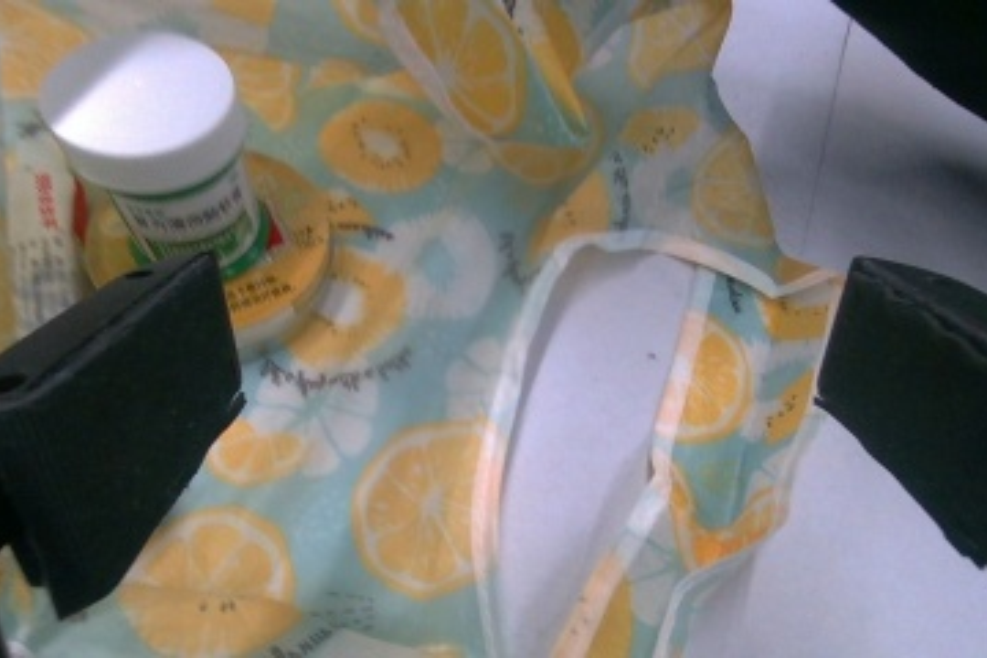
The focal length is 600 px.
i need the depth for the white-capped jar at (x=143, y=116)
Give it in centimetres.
13.0 centimetres

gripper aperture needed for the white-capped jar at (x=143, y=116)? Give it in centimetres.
3.5 centimetres

